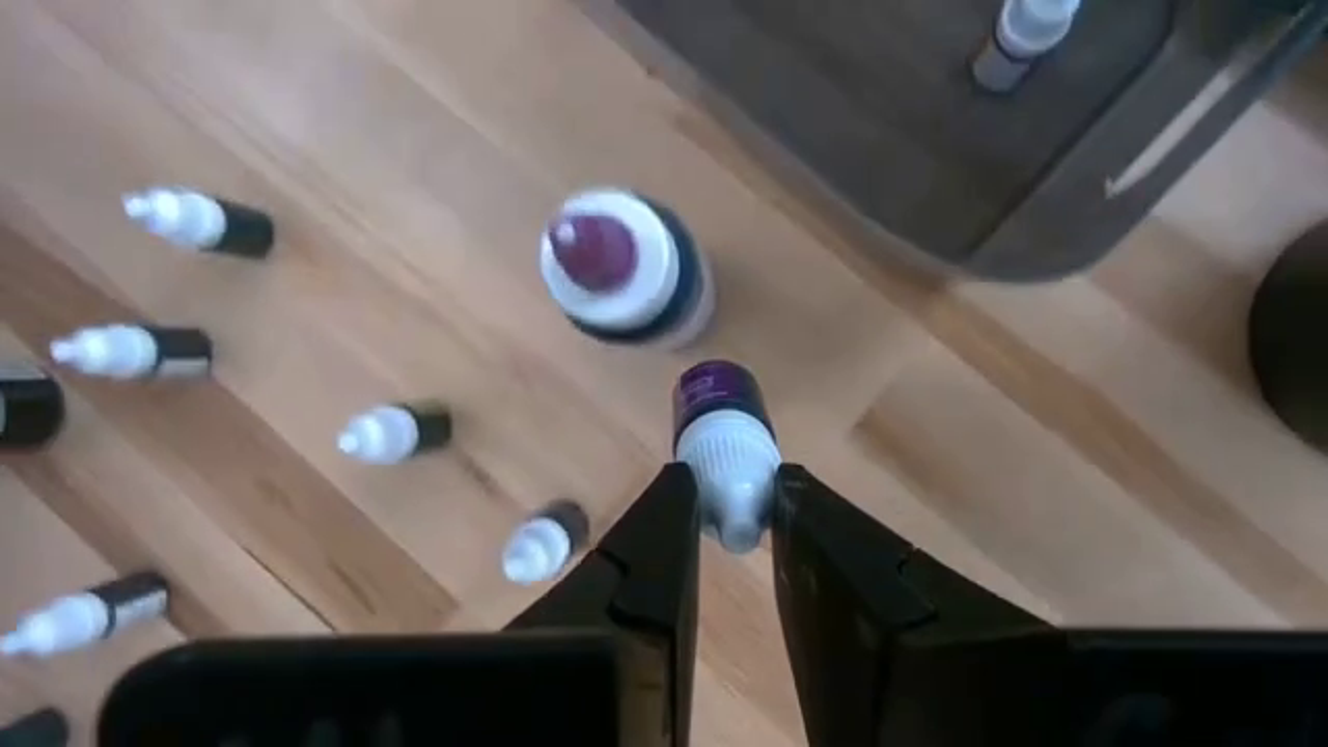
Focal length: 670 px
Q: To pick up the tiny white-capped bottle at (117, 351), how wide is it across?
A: approximately 1.8 cm
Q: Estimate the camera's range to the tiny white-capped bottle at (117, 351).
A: approximately 21.6 cm
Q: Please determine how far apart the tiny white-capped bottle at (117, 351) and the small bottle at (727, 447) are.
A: approximately 22.0 cm
